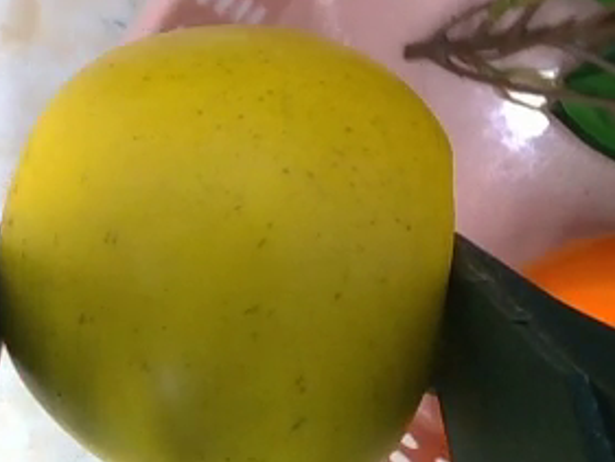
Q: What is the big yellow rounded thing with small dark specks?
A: A yellow fruit
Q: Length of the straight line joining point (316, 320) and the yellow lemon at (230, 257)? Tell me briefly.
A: ~1.4 cm
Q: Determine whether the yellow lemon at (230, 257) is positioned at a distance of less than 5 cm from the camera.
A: no
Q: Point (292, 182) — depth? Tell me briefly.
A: 11.4 cm.
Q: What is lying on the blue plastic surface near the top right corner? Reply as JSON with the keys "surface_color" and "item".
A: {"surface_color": "pink, not blue", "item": "a brownish branching stem"}
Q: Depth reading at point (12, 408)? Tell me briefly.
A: Estimated at 30.0 cm.
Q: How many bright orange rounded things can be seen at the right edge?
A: Just one
